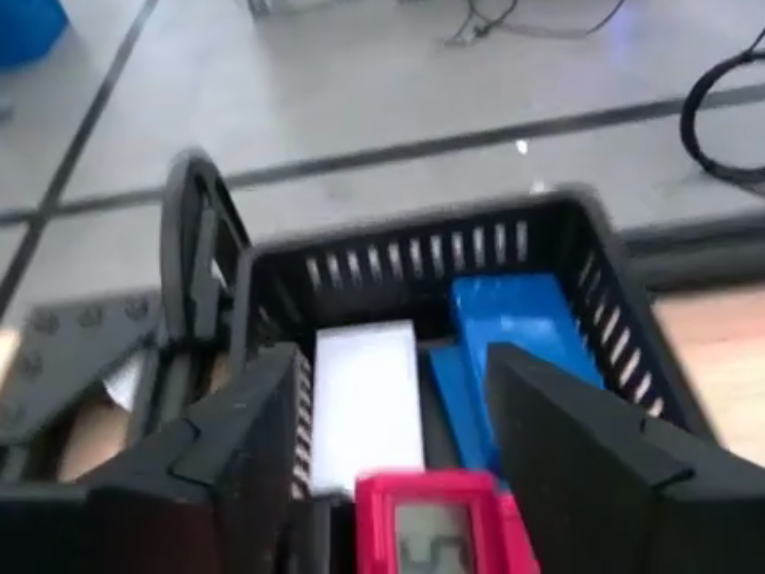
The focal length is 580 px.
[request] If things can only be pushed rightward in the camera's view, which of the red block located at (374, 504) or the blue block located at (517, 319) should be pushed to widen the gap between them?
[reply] The blue block
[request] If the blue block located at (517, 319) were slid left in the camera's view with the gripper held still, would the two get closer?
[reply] Yes
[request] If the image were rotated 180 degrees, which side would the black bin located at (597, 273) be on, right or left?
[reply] Left
